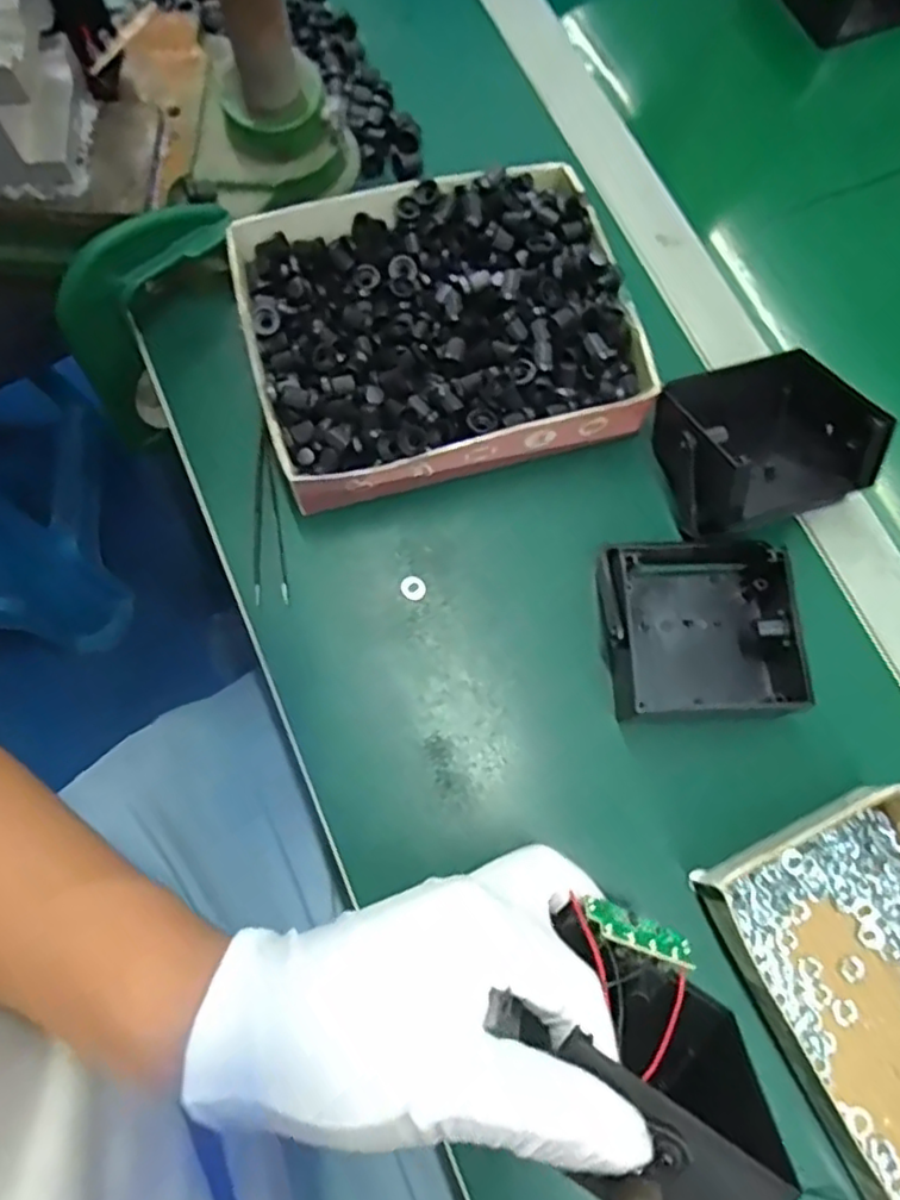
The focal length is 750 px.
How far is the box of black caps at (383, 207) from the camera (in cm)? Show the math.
Endpoints: (258, 399), (634, 303)
Real span: about 21.5 cm
Apparent span = sqrt((634 - 258)^2 + (399 - 303)^2) = 388 px
Depth = focal length * real span / apparent span = 750 * 21.5 / 388 = 41.6 cm
